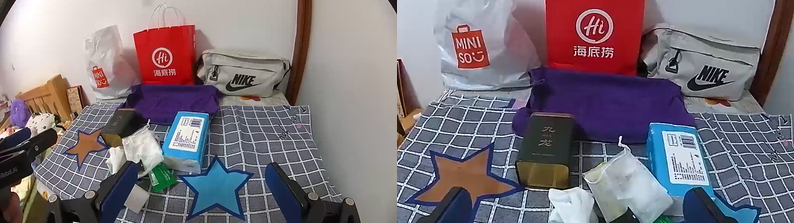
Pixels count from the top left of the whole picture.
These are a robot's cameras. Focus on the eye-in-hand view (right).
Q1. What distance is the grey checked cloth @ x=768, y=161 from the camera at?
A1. 0.428 meters

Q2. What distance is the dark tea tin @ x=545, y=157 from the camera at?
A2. 0.357 meters

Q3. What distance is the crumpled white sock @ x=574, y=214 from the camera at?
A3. 0.301 meters

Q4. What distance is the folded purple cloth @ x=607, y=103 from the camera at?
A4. 0.572 meters

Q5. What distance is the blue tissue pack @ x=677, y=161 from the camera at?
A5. 0.363 meters

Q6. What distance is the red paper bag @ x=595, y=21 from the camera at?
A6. 0.550 meters

